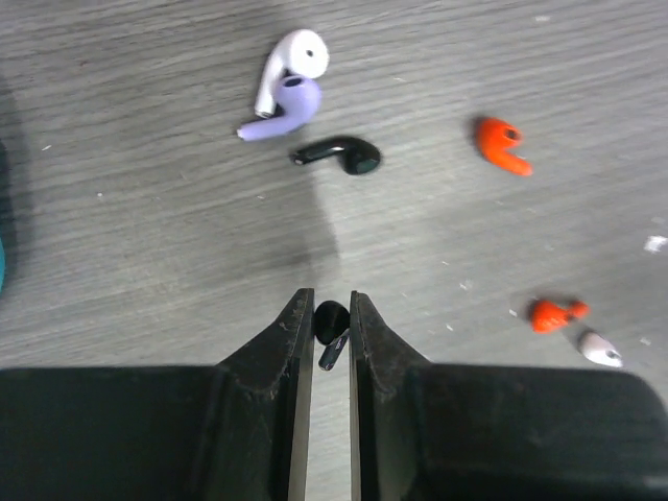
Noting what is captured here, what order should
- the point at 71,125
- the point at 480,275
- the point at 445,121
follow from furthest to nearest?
the point at 480,275
the point at 445,121
the point at 71,125

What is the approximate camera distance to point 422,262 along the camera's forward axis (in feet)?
0.606

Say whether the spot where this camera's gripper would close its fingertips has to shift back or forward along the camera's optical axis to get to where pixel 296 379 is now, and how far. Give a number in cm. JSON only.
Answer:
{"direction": "back", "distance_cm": 7.1}

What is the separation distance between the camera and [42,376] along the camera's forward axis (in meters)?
0.034

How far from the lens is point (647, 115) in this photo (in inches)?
7.09

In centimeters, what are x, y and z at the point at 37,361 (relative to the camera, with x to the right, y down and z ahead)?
(-12.3, 4.5, 16.7)

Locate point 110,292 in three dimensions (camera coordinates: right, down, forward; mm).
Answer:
(-90, 16, 162)

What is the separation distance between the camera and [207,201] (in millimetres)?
157

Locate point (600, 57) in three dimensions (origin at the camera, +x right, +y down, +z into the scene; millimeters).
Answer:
(110, -80, 166)

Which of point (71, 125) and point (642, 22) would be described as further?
point (642, 22)

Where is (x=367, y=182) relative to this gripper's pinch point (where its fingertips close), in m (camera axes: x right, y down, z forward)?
(0.016, -0.045, 0.017)

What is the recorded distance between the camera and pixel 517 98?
0.166m

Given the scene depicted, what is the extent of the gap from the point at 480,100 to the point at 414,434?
0.503ft

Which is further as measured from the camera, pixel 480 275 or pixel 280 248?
pixel 480 275

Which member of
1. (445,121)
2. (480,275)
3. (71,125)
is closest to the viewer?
(71,125)

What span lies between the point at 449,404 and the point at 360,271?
0.148 metres

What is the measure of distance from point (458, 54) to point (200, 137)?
0.102 m

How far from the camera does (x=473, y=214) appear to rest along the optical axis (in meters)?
0.181

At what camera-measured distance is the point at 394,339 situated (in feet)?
0.318

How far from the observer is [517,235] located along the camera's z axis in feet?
0.622

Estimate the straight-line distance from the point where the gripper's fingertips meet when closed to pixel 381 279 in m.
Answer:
0.042

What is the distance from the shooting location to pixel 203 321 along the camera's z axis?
17.5 centimetres

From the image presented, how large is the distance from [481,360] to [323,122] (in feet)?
0.478

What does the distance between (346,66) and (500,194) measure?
8.7 centimetres

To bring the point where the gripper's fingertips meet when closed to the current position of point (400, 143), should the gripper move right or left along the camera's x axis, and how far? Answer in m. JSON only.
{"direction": "right", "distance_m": 0.029}

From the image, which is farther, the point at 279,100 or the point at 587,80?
the point at 587,80

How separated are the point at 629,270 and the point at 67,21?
0.871 ft
